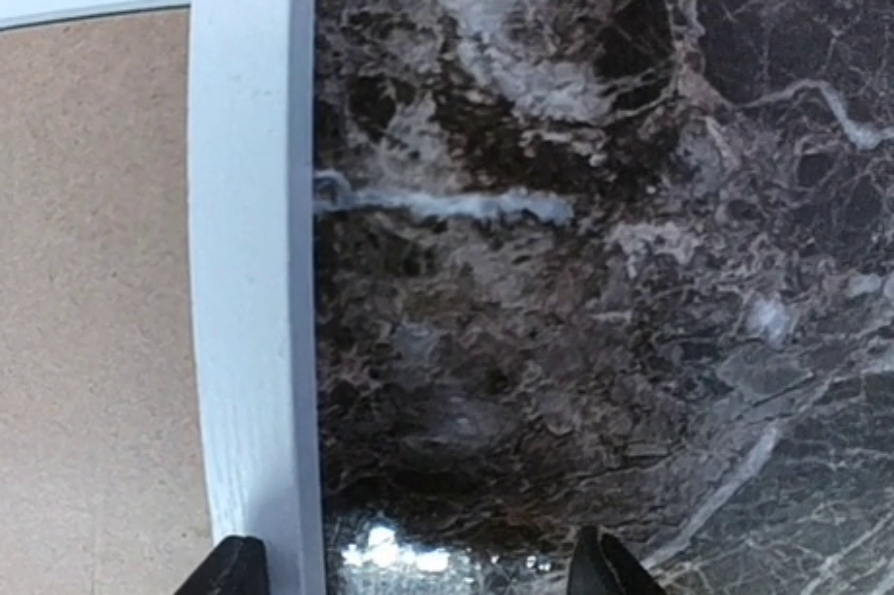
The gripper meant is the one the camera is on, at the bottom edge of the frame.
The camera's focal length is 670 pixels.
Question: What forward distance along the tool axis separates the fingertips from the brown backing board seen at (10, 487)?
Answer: 1.5 cm

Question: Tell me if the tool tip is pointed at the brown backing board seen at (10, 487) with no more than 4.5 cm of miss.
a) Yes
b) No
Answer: b)

